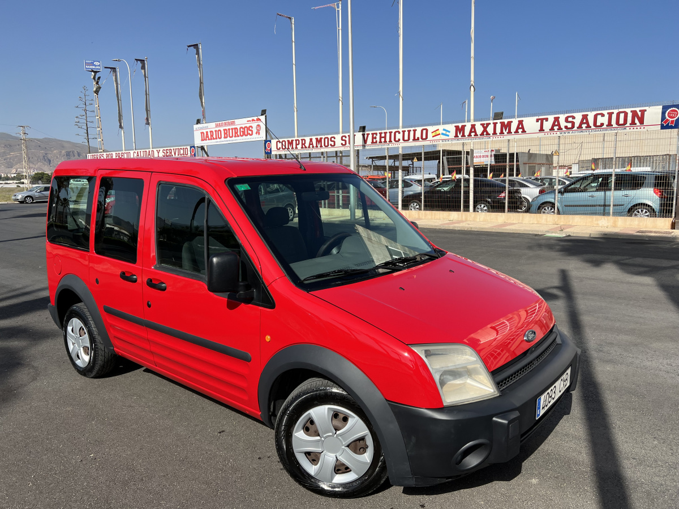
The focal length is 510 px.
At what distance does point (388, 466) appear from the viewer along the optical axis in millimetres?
2490

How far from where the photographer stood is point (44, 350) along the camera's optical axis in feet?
17.5

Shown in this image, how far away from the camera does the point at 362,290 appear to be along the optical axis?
2.83 m

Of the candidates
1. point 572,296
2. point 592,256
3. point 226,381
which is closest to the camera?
point 226,381

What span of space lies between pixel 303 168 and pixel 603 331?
3827 millimetres

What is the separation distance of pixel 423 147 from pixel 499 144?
122 inches

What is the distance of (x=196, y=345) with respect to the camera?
333 cm

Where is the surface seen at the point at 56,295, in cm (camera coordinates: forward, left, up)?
(468, 257, -37)

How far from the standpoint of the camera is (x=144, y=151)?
3609 centimetres

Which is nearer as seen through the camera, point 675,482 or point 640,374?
point 675,482

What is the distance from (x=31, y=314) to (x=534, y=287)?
701 centimetres

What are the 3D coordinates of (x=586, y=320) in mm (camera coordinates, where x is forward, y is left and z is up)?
(5883, -2823, -760)

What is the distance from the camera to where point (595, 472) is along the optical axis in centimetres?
295

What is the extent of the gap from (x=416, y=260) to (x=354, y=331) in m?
1.18

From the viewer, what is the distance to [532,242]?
13.3 metres

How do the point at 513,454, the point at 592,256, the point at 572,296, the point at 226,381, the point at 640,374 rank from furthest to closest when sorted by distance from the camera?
the point at 592,256 → the point at 572,296 → the point at 640,374 → the point at 226,381 → the point at 513,454

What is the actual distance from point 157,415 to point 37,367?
6.04 feet

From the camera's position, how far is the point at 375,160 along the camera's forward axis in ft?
71.8

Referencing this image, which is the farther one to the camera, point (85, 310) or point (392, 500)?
point (85, 310)

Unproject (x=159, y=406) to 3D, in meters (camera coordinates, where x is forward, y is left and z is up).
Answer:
(3.94, 1.38, -1.17)

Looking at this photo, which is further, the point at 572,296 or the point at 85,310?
the point at 572,296

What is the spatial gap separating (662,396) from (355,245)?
263 cm

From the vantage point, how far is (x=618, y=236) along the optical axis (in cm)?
1410
